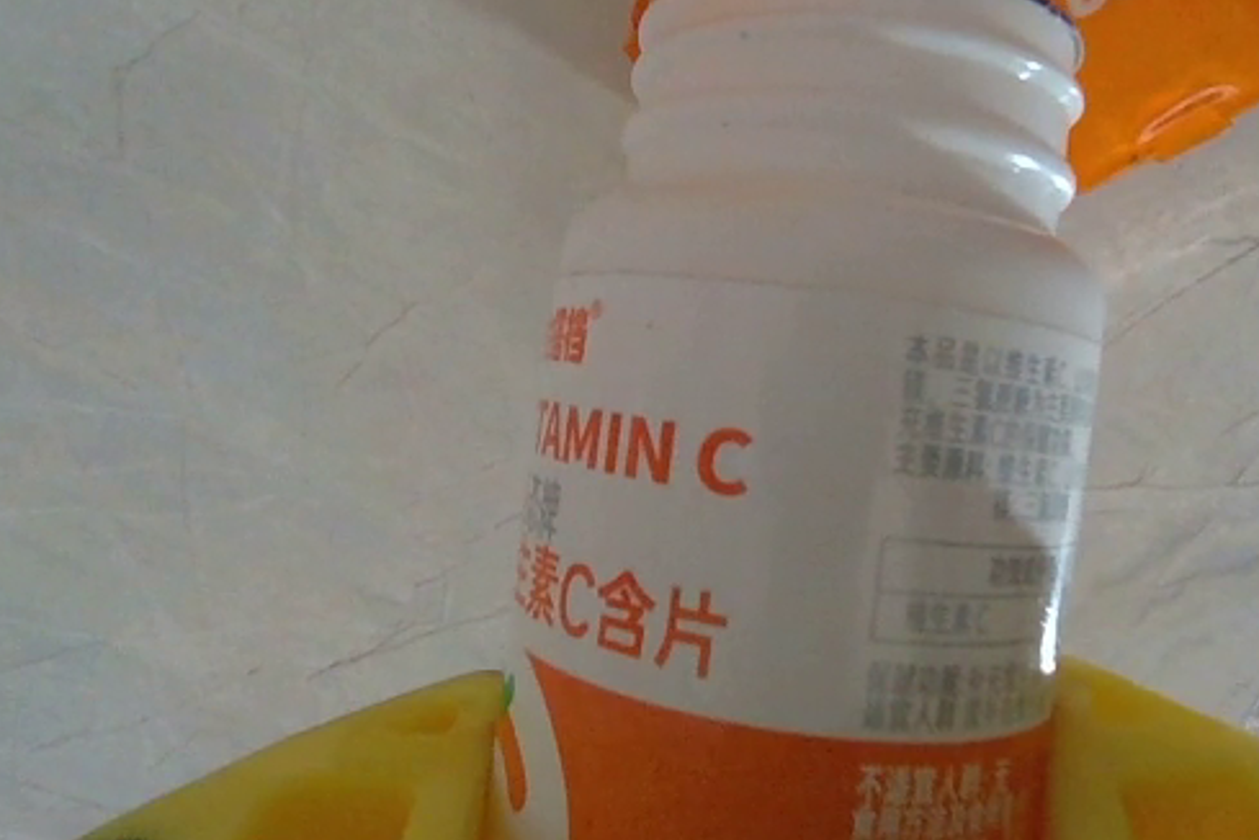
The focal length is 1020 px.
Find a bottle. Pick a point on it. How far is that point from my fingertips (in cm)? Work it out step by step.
Where the fingertips would meet: at (756, 726), depth ≈ 9.3 cm
Bottle: at (817, 410), depth ≈ 6.9 cm
Ahead = object depth - fingertip depth = 6.9 - 9.3 = -2.4 cm
Right of the fingertips ≈ 0.4 cm
Down from the fingertips ≈ -3.1 cm
Straight-line distance = sqrt(ahead^2 + right^2 + down^2) = sqrt((-2.4)^2 + 0.4^2 + (-3.1)^2) = 3.9 cm
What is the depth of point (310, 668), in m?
0.163
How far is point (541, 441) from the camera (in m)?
0.080
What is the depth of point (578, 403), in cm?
7.6
